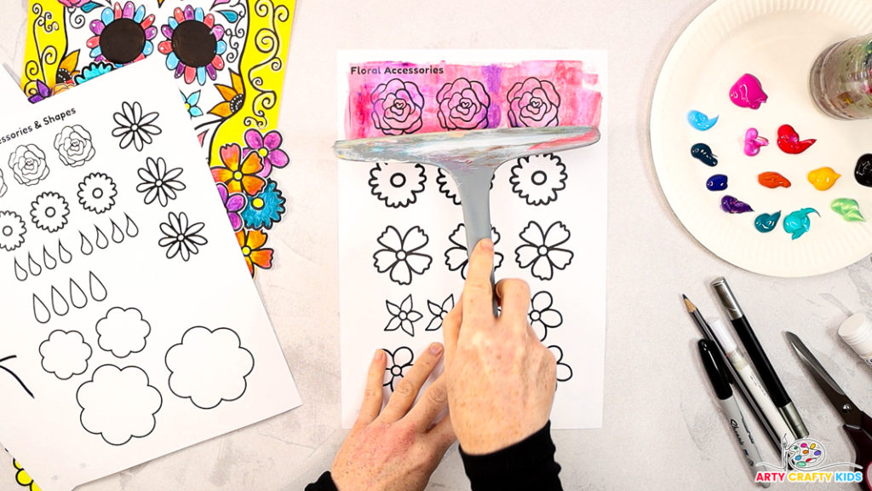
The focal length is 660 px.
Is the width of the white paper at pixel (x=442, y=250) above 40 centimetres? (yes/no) No.
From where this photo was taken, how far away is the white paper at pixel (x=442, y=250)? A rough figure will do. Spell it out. Fifty-two centimetres.
